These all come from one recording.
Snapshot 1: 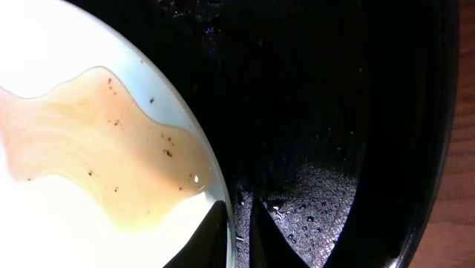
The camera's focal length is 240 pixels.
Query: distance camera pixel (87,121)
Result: 105 millimeters.
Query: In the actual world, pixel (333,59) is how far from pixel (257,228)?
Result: 63 millimeters.
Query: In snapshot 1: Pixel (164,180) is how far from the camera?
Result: 106 millimeters.
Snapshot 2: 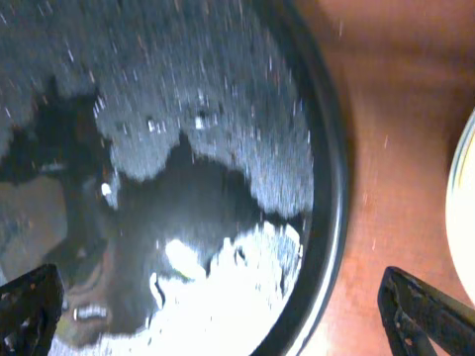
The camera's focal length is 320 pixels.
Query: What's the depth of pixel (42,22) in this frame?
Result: 196 millimeters.
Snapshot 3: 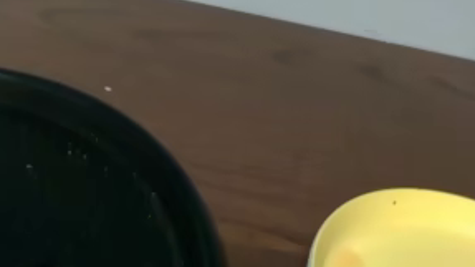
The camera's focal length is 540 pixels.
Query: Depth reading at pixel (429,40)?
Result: 599 millimeters.
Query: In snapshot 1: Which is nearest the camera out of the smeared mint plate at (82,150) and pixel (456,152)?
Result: Pixel (456,152).
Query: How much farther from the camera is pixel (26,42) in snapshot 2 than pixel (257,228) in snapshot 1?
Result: 130 millimeters.
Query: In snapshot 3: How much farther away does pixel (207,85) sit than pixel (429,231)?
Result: 108 millimeters.
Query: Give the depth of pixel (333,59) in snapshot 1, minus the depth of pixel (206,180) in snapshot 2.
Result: -104 millimeters.
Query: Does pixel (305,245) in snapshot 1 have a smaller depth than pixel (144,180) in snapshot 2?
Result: Yes.
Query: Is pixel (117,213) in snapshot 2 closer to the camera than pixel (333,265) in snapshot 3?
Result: Yes.
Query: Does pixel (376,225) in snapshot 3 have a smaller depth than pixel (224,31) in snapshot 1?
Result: No.
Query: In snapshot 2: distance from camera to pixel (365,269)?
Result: 183 millimeters.
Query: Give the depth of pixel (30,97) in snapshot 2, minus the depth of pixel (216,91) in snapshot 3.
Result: -250 millimeters.
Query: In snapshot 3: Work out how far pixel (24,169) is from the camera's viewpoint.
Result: 335 millimeters.
